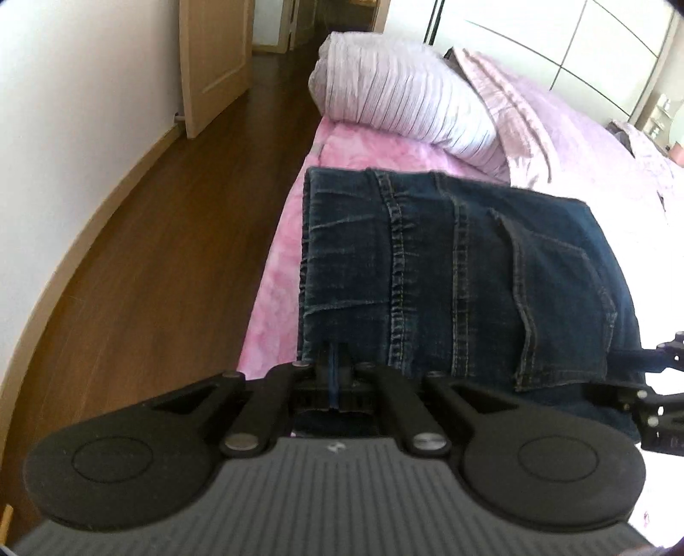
In this image, the depth of the spot at <262, 134> is roughly 139.6 centimeters.
In this image, the depth of the spot at <533, 44> is roughly 129.9 centimeters.
In this image, the depth of the spot at <361, 282> is roughly 16.5 centimeters.
In this image, the depth of the spot at <444, 392> is roughly 8.0 centimeters.
